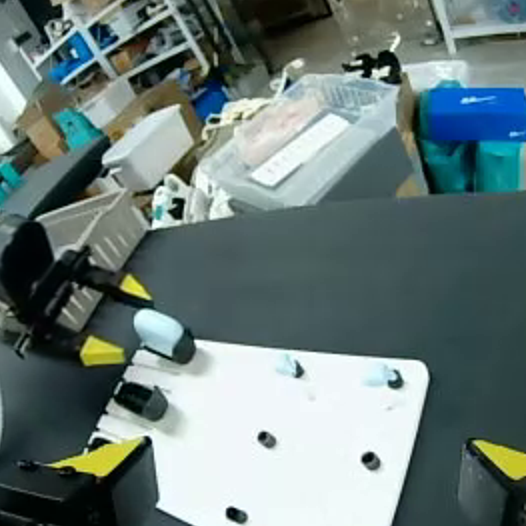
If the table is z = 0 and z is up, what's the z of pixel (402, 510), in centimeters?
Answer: ~0.0 centimeters
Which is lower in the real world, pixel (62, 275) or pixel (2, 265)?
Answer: pixel (62, 275)
